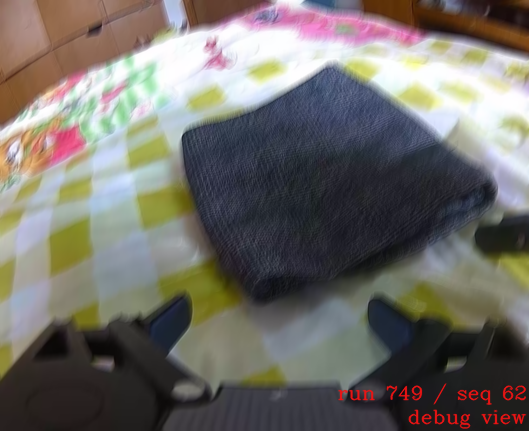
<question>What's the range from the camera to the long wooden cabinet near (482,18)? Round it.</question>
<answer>approximately 0.81 m</answer>
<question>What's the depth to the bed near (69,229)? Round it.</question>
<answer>approximately 0.28 m</answer>
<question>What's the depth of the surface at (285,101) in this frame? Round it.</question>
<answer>approximately 0.29 m</answer>
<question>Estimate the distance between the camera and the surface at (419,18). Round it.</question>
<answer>approximately 1.05 m</answer>
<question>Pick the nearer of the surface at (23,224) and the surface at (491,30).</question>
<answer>the surface at (23,224)</answer>
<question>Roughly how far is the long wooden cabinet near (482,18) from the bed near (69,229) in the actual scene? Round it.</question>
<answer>approximately 1.45 m</answer>
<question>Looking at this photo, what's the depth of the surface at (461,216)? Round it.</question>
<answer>approximately 0.21 m</answer>
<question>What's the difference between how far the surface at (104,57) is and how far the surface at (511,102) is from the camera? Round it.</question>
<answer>approximately 1.41 m</answer>
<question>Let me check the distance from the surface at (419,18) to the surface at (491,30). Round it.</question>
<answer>approximately 0.40 m</answer>
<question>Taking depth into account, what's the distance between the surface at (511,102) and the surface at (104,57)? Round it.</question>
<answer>approximately 2.25 m</answer>
